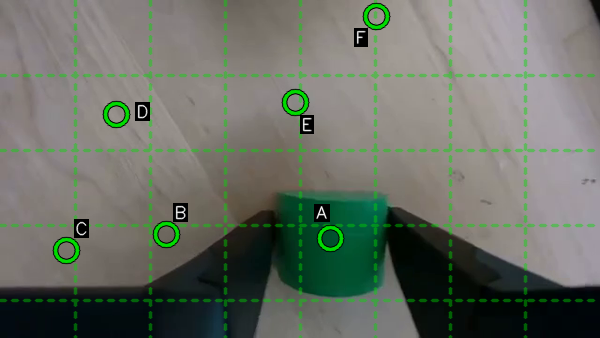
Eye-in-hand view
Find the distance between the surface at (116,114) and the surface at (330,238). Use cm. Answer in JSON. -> {"result_cm": 7.5}
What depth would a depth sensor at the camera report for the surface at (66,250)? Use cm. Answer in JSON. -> {"result_cm": 9.4}
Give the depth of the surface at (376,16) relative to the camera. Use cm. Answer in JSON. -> {"result_cm": 9.9}
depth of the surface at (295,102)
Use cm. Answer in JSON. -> {"result_cm": 9.9}
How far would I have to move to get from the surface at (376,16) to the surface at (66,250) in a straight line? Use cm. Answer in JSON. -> {"result_cm": 12.4}
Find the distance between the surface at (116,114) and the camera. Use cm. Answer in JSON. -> {"result_cm": 9.2}
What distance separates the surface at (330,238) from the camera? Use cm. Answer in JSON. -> {"result_cm": 8.8}
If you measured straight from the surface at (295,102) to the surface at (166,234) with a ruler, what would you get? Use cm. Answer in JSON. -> {"result_cm": 5.9}
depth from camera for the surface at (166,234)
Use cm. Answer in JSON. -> {"result_cm": 9.8}
